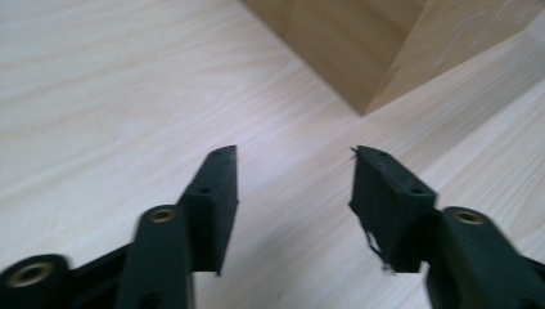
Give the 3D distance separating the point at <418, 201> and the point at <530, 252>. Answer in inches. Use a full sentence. The actual distance between the point at <418, 201> and the point at <530, 252> is close to 4.9 in.
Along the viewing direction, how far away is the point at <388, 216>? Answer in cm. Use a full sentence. The estimated depth of the point at <388, 216> from the camera is 7.7 cm.
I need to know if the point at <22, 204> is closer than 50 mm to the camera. nope
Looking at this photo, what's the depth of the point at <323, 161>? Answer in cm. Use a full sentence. The estimated depth of the point at <323, 161> from the camera is 15.8 cm.
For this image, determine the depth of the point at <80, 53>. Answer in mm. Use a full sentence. The range from the camera to the point at <80, 53> is 184 mm.
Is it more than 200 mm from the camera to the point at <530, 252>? nope
